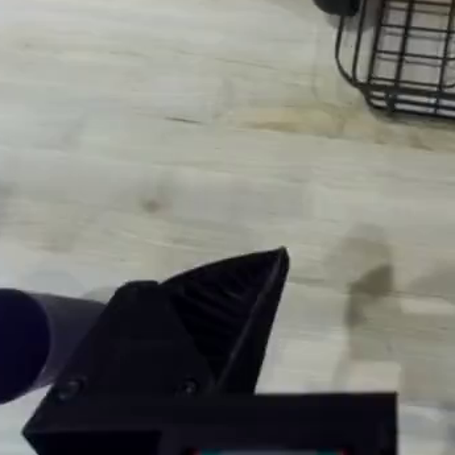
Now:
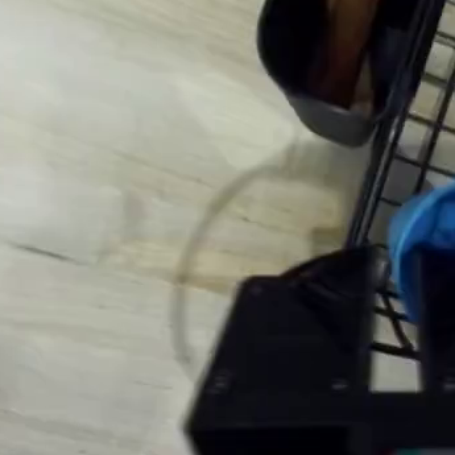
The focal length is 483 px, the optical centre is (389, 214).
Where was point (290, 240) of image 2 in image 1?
[325, 92]
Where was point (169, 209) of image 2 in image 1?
[250, 85]
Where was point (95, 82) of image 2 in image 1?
[202, 23]
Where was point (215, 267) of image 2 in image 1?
[282, 116]
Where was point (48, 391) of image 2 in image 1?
[193, 201]
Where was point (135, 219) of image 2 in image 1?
[231, 94]
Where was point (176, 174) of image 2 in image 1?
[251, 65]
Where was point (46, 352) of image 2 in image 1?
[190, 178]
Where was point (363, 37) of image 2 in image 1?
out of view
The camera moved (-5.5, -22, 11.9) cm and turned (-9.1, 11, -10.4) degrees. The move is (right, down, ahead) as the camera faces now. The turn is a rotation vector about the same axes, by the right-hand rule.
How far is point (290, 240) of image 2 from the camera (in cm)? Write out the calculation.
Match in image 1: (325, 92)
Lens distortion: small
Without the rotation = (325, 92) rotated by (9.1, -11, 10.4) degrees = (254, -21)
Parallax in y = -21 - 240 = -261 px
Pixels from centre = -21 - 214 = -235 px
Depth = (focal length × move down - pixels from centre × move ahead) / parallax = (483 × (-22) - (-235) × 11.9) / (-261) = (-10626 - (-2796.5)) / (-261) = -7829.5 / (-261) = 30.0 cm
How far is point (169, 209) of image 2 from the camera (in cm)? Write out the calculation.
Match in image 1: (250, 85)
Lens distortion: small
Without the rotation = (250, 85) rotated by (9.1, -11, 10.4) degrees = (167, -51)
Parallax in y = -51 - 209 = -260 px
Pixels from centre = -51 - 214 = -265 px
Depth = (focal length × move down - pixels from centre × move ahead) / parallax = (483 × (-22) - (-265) × 11.9) / (-260) = (-10626 - (-3153.5)) / (-260) = -7472.5 / (-260) = 28.7 cm
